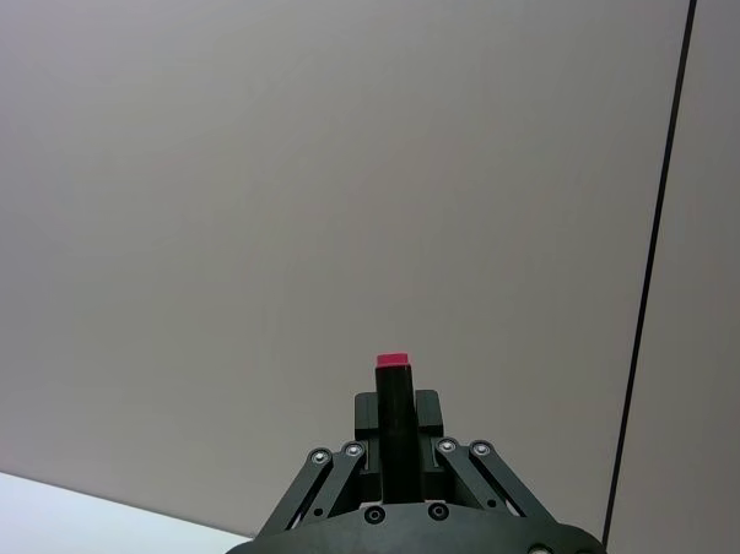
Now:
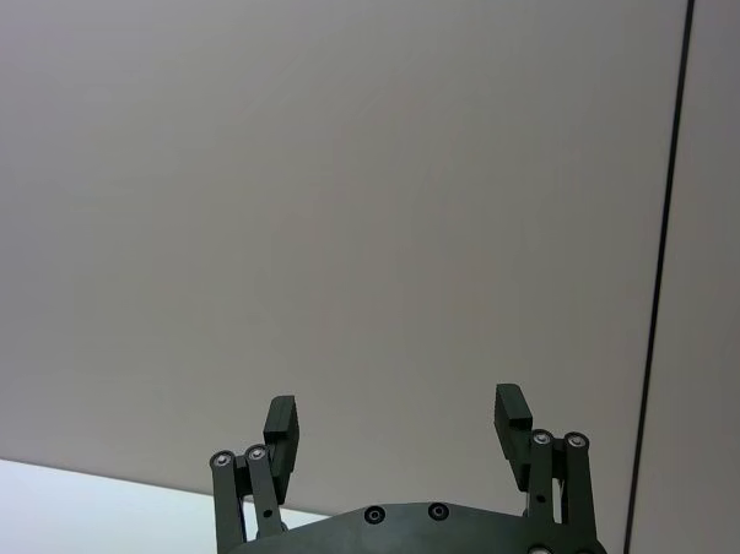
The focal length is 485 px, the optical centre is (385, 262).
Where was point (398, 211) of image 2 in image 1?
[394, 275]
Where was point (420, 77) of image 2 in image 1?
[419, 156]
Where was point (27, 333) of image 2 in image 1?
[52, 355]
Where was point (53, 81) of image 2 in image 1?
[84, 131]
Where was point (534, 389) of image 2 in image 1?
[512, 444]
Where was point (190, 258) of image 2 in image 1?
[203, 300]
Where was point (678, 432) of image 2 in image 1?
[642, 494]
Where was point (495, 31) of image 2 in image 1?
[490, 120]
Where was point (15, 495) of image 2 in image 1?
[38, 502]
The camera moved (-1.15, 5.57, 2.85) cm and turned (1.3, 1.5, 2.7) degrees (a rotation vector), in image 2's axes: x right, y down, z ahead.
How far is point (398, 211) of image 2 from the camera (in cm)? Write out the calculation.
Match in image 1: (394, 275)
Lens distortion: small
Corrected for the turn = (394, 275) rotated by (-1.3, -1.5, -2.7) degrees = (382, 286)
Parallax in y = 286 - 211 = 75 px
Pixels from centre = 286 - 262 = 24 px
Depth = (focal length · move down - pixels from centre · move ahead) / parallax = (485 · 5.57 - 24 · 2.85) / 75 = (2701.45 - 68.4) / 75 = 2633.05 / 75 = 35.1 cm
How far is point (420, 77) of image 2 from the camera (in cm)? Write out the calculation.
Match in image 1: (419, 156)
Lens distortion: small
Corrected for the turn = (419, 156) rotated by (-1.3, -1.5, -2.7) degrees = (401, 166)
Parallax in y = 166 - 77 = 89 px
Pixels from centre = 166 - 262 = -96 px
Depth = (focal length · move down - pixels from centre · move ahead) / parallax = (485 · 5.57 - (-96) · 2.85) / 89 = (2701.45 - (-273.6)) / 89 = 2975.05 / 89 = 33.4 cm
